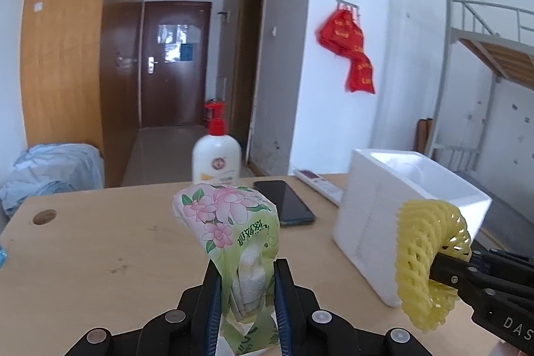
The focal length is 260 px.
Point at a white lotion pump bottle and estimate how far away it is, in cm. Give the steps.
Position in the image: (215, 151)
Endpoints: (196, 143), (238, 143)
Span in pixels = 238 - 196 = 42 px
Real span ≈ 6.9 cm
Distance from the camera = focal length × real span / span in pixels = 260 × 6.9 / 42 = 42.7 cm
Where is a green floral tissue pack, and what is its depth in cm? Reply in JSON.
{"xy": [234, 222], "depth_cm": 11.0}
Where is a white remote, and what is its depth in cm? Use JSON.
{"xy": [329, 190], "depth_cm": 56.5}
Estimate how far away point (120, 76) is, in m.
1.909
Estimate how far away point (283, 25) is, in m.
1.643
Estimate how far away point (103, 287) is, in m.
0.298
